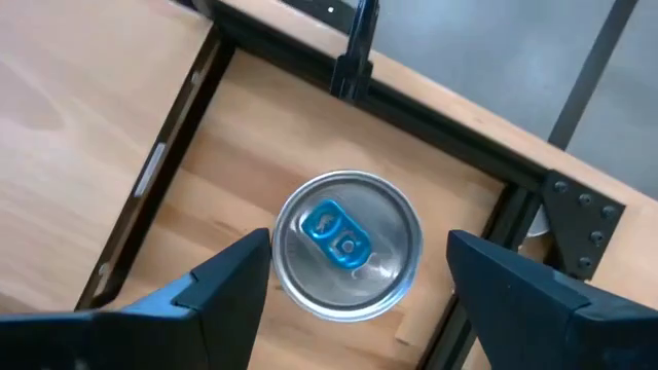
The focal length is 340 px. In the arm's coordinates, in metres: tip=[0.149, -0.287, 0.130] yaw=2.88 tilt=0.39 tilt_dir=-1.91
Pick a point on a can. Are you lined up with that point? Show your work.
Can: at (348, 235)
Spot straight below the gripper: (364, 240)
Gap right in the image: about -0.006 m
Gap up in the image: about 0.002 m
Image right, in the arm's axes = (cos(yaw), sin(yaw)) = (cos(2.88), sin(2.88)) = (-0.966, 0.259)
Image up, in the arm's axes = (-sin(yaw), cos(yaw)) = (-0.259, -0.966)
Move = gap right * image right + gap up * image up = -0.006 * (-0.966, 0.259) + 0.002 * (-0.259, -0.966) = (0.005, -0.003) m
Goal = tip + move = (0.149, -0.287) + (0.005, -0.003) = (0.154, -0.290) m
Distance to move = sqrt(0.005^2 + (-0.003)^2) = 0.006 m
Lined up (within 0.02 m)? 0.006 < 0.02, so yes
